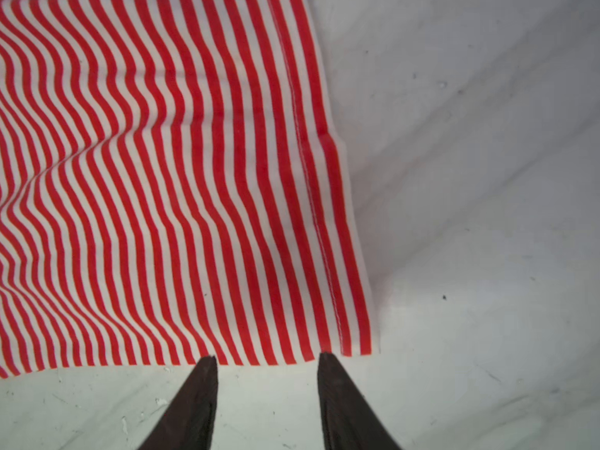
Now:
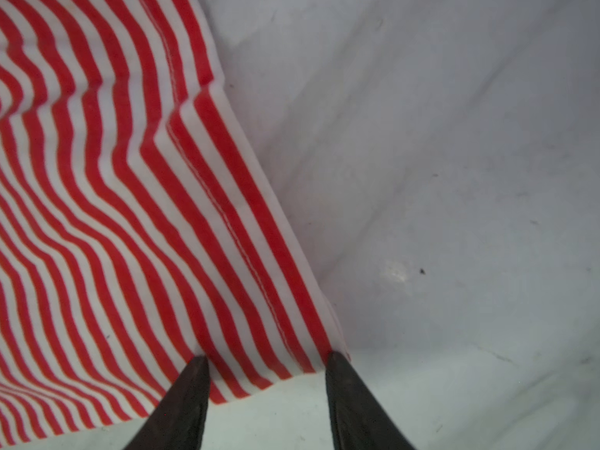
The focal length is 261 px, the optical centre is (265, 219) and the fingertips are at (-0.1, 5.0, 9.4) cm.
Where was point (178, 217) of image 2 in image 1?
[287, 220]
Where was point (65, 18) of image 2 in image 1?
[228, 64]
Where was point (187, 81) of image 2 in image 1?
[307, 127]
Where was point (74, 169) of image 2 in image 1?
[225, 172]
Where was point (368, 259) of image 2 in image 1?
[406, 279]
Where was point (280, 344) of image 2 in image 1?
[334, 327]
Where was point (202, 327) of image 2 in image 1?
[278, 303]
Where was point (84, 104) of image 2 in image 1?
[234, 127]
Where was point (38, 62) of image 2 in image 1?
[203, 89]
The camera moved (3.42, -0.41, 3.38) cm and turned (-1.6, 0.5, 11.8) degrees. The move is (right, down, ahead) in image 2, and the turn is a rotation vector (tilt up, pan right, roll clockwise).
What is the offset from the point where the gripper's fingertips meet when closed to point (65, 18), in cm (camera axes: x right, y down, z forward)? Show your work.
Match in image 1: (228, 64)
Lens distortion: small
With the camera's turn undone = (228, 64) rotated by (1.6, -0.5, -11.8) degrees = (193, 65)
Shift in x = 193 - 65 = 128 px
Pixels from centre = 193 - 265 = -72 px
Depth = (focal length · move right - pixels from centre · move ahead) / shift = (261 · 3.42 - (-72) · 3.38) / 128 = (892.62 - (-243.36)) / 128 = 1135.98 / 128 = 8.9 cm
Right of the camera ≈ -6.8 cm
Down from the camera ≈ -6.4 cm
Offset = (right, down, depth) - fingertips = (-6.8, -6.4, 8.9) - (-0.1, 5.0, 9.4) = (-6.7, -11.4, -0.5) cm
Between the fingers? no
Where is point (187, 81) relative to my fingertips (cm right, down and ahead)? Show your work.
Match in image 1: (307, 127)
Lens distortion: small
With the camera's turn undone = (307, 127) rotated by (1.6, -0.5, -11.8) degrees = (284, 112)
Shift in x = 284 - 187 = 97 px
Pixels from centre = 284 - 265 = 19 px
Depth = (focal length · move right - pixels from centre · move ahead) / shift = (261 · 3.42 - 19 · 3.38) / 97 = (892.62 - 64.22) / 97 = 828.4 / 97 = 8.5 cm
Right of the camera ≈ -2.5 cm
Down from the camera ≈ -4.2 cm
Offset = (right, down, depth) - fingertips = (-2.5, -4.2, 8.5) - (-0.1, 5.0, 9.4) = (-2.4, -9.2, -0.9) cm
Between the fingers? no
